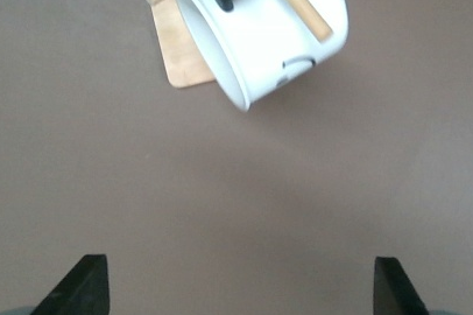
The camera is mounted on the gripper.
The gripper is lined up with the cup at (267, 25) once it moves 0.9 centimeters to the right and 10.3 centimeters up.
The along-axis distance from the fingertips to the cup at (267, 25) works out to 11.7 centimeters.
